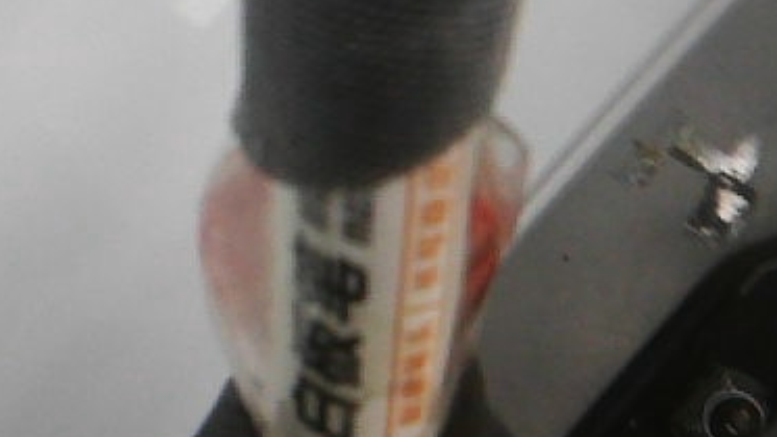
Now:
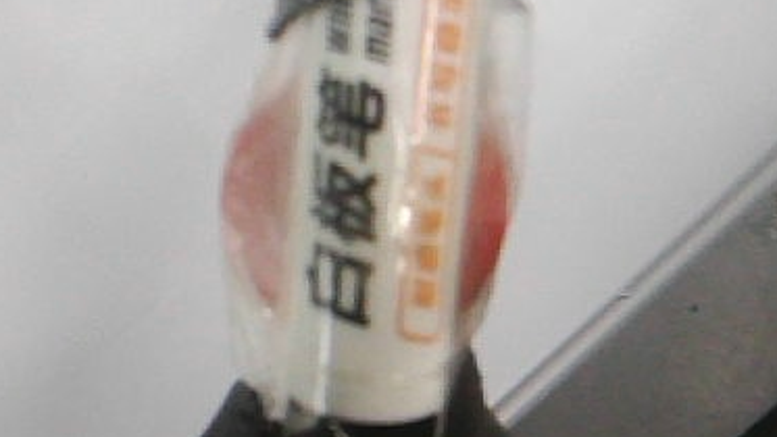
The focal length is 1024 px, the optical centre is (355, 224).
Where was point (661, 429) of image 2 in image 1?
[549, 375]
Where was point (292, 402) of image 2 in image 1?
moved
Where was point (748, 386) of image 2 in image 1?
[624, 322]
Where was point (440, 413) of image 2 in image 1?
on the gripper
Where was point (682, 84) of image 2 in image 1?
hidden
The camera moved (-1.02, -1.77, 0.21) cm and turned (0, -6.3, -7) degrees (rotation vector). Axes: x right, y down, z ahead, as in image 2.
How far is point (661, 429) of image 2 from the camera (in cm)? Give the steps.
In image 1: (549, 375)
Lens distortion: small
Without the rotation = (549, 375) rotated by (0, 6.3, 7) degrees = (648, 409)
Shift in y = 409 − 429 = -20 px
Pixels from centre = 409 − 224 = 185 px
Depth = (focal length × move down − pixels from centre × move ahead) ÷ shift = (1024 × (-1.77) − 185 × 0.21) ÷ (-20) = (-1812.48 − 38.85) ÷ (-20) = -1851.33 ÷ (-20) = 92.6 cm
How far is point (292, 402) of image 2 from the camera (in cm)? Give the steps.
In image 1: it moved, so can't triangulate
Depth ≈ 9.4 cm
